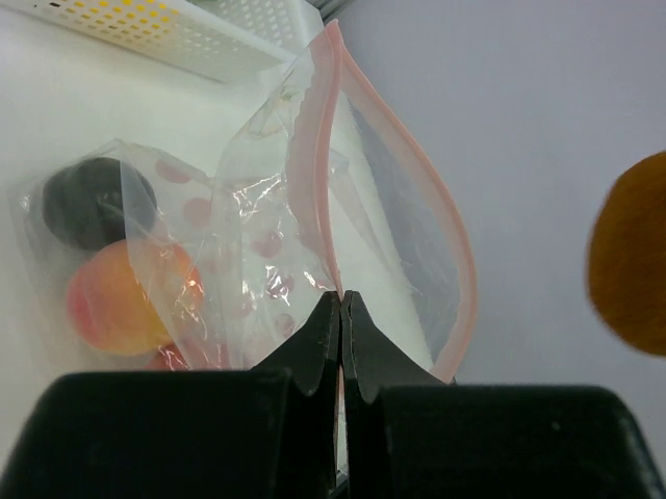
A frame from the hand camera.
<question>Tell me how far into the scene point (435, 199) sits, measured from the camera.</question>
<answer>693mm</answer>
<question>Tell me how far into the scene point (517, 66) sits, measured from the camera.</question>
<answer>600mm</answer>
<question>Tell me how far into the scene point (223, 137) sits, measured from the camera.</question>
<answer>443mm</answer>
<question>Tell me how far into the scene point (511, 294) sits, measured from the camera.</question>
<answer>618mm</answer>
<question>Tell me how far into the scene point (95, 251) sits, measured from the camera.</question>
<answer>288mm</answer>
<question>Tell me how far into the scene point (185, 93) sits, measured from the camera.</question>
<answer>421mm</answer>
